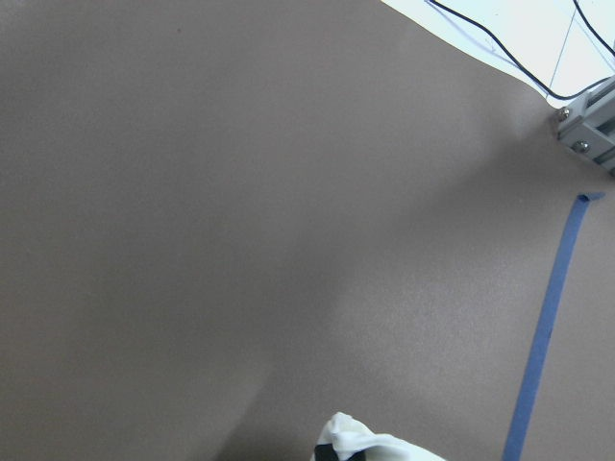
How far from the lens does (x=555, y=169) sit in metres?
0.308

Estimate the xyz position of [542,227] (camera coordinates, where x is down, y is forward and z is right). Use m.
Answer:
(-0.004, 0.288, 0.151)

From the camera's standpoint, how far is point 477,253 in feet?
0.880

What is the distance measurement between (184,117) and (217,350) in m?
0.129

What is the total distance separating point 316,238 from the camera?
245 mm

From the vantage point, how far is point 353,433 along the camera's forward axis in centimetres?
18.2

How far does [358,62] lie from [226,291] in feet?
0.579

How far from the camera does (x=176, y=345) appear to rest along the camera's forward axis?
0.208 meters

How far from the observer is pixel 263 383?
0.696ft

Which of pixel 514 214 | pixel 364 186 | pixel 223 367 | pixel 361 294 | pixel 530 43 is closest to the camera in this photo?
pixel 223 367

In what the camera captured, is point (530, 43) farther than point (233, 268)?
Yes

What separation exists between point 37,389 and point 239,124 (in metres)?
0.164

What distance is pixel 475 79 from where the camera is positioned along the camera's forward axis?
1.044ft

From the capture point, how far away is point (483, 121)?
307mm

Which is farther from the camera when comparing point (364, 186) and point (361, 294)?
point (364, 186)

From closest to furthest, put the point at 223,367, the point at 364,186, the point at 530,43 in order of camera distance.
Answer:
the point at 223,367, the point at 364,186, the point at 530,43

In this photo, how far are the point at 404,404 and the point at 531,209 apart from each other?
0.155 m

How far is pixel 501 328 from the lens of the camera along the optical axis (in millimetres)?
255

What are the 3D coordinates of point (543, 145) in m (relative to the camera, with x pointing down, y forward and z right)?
(-0.061, 0.312, 0.165)

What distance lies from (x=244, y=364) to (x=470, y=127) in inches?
8.40

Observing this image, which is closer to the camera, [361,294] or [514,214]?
[361,294]

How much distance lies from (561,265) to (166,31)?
282 mm

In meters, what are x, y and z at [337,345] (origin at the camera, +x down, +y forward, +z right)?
(0.057, 0.227, 0.015)
